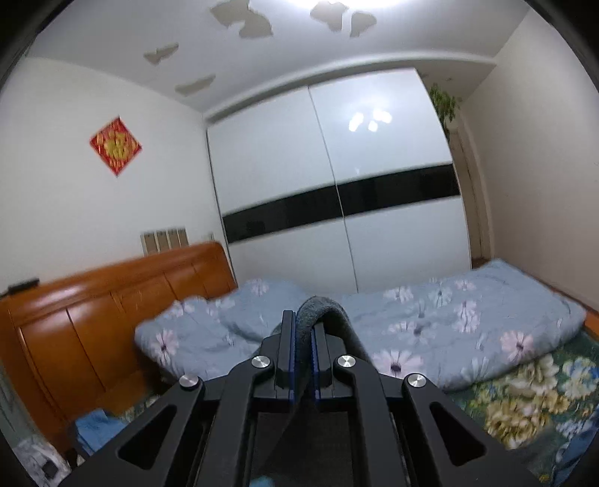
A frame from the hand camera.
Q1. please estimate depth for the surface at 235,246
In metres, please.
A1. Looks like 2.029 m.

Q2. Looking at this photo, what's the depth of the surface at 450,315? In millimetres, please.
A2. Close to 805 mm.

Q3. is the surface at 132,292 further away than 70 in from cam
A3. no

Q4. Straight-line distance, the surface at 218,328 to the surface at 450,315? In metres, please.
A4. Close to 1.040 m.

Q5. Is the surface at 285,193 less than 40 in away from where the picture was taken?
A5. no

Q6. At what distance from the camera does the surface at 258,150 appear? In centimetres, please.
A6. Close to 182.7 cm.

